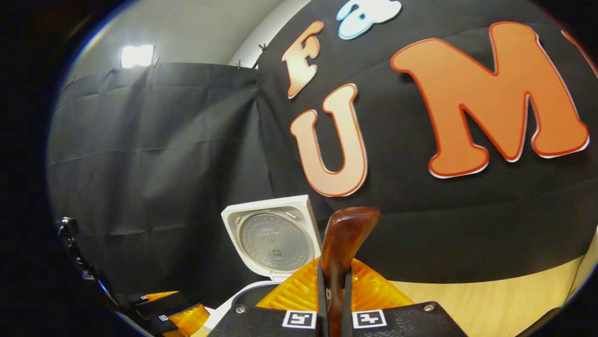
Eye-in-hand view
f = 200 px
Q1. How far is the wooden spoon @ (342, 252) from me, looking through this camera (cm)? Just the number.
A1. 9.8

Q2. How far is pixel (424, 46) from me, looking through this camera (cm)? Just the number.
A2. 29.9

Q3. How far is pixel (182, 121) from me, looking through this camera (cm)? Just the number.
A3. 88.0

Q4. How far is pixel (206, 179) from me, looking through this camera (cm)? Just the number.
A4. 90.8

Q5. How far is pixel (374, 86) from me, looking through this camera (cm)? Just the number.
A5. 44.5

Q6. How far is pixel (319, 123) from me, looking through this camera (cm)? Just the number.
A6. 65.2

